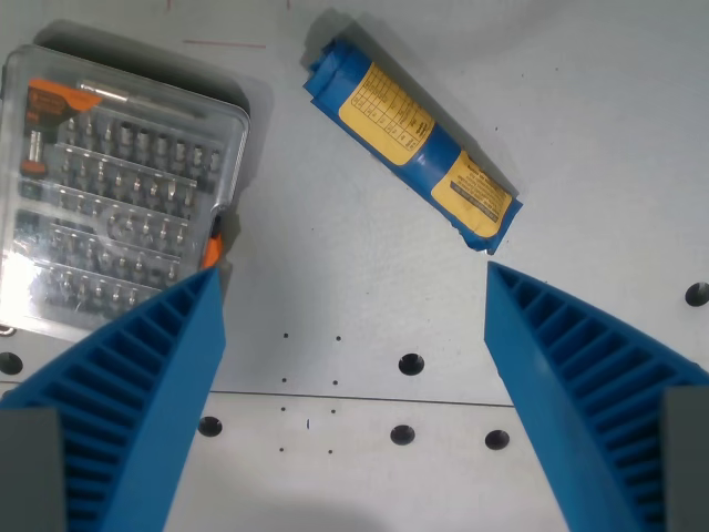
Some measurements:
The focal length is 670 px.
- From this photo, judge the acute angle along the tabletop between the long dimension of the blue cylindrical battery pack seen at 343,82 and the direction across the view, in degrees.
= 42
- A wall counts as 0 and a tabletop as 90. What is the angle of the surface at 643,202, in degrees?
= 90
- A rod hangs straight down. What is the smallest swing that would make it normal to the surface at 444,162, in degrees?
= 10
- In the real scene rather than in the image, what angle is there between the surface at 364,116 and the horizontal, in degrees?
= 17
